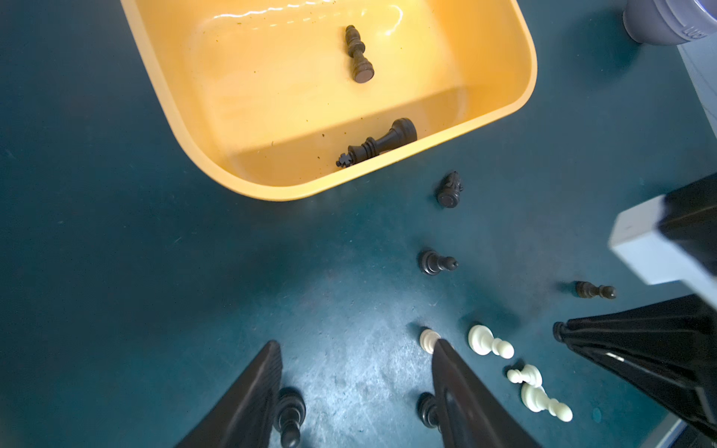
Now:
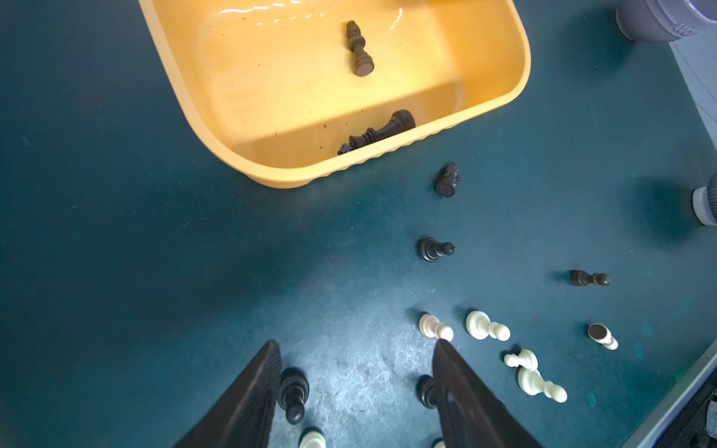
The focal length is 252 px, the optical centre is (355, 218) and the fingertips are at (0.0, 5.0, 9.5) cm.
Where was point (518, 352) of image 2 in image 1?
[522, 367]
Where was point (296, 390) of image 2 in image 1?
[292, 413]
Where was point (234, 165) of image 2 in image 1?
[226, 184]
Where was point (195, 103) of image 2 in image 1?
[184, 118]
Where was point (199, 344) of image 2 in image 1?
[191, 363]
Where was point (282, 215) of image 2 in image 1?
[278, 228]
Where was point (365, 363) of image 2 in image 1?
[363, 381]
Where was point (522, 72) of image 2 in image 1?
[528, 81]
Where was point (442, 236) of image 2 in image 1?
[444, 248]
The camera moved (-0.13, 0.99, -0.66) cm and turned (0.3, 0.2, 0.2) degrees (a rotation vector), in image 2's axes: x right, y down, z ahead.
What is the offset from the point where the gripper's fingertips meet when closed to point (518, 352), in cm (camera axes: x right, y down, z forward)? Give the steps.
Match in image 1: (522, 367)
Lens distortion: small
With the camera's turn undone = (522, 367) rotated by (-0.3, -0.2, -0.2) degrees = (522, 368)
Shift in y = 368 - 352 = 16 px
Pixels from centre = 368 - 218 = 150 px
Depth = (focal length * move down - pixels from centre * move ahead) / shift = (252 * 0.99 - 150 * (-0.66)) / 16 = (249.48 - (-99)) / 16 = 348.48 / 16 = 21.8 cm
Right of the camera ~ 14.2 cm
Down from the camera ~ 10.9 cm
From the fingertips = (right, down, depth) - fingertips = (14.2, 10.9, 21.8) - (0.0, 5.0, 9.5) = (14.2, 5.9, 12.3) cm
If I closed now, would that point be between the fingertips? no
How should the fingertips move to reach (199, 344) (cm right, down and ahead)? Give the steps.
Match in image 1: (191, 363)
Lens distortion: small
With the camera's turn undone = (191, 363) rotated by (-0.3, -0.2, -0.2) degrees = (190, 366)
Shift in y = 366 - 344 = 22 px
Pixels from centre = 366 - 218 = 148 px
Depth = (focal length * move down - pixels from centre * move ahead) / shift = (252 * 0.99 - 148 * (-0.66)) / 22 = (249.48 - (-97.68)) / 22 = 347.16 / 22 = 15.8 cm
Right of the camera ~ -9.8 cm
Down from the camera ~ 7.4 cm
From the fingertips = (right, down, depth) - fingertips = (-9.8, 7.4, 15.8) - (0.0, 5.0, 9.5) = (-9.8, 2.4, 6.3) cm
If I closed now, would that point be between the fingertips? no
